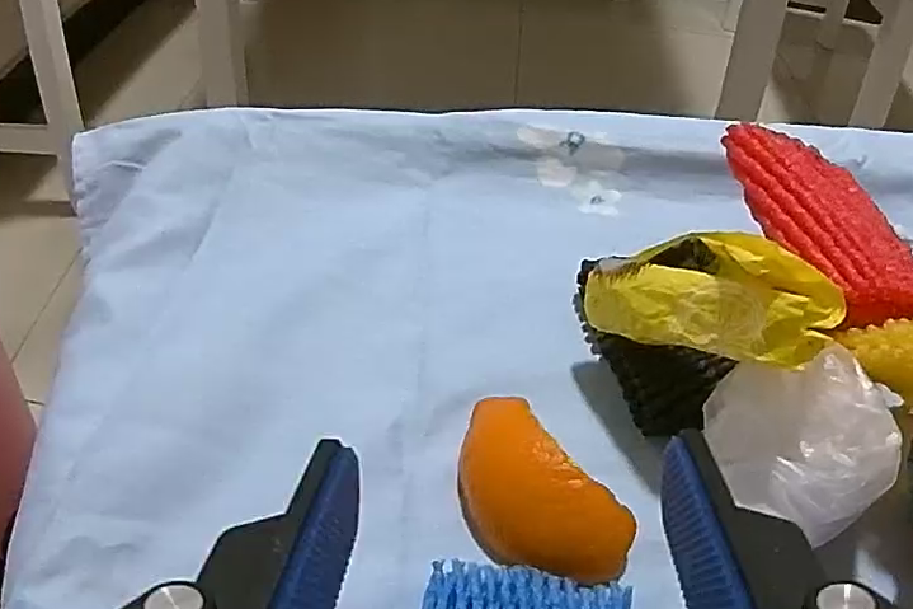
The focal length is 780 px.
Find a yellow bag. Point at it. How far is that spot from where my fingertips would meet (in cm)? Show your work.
Where the fingertips would meet: at (509, 457), depth ≈ 13.1 cm
Yellow bag: at (729, 295), depth ≈ 21.2 cm
Ahead = object depth - fingertip depth = 21.2 - 13.1 = 8.1 cm
Right of the fingertips ≈ 6.1 cm
Down from the fingertips ≈ -2.3 cm
Straight-line distance = sqrt(ahead^2 + right^2 + down^2) = sqrt(8.1^2 + 6.1^2 + (-2.3)^2) = 10.4 cm
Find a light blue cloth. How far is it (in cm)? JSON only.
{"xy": [291, 279], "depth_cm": 28.9}
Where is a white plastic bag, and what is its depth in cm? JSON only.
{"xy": [806, 445], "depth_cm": 19.9}
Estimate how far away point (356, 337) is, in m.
0.272
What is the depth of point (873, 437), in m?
0.192
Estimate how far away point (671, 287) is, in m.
0.231
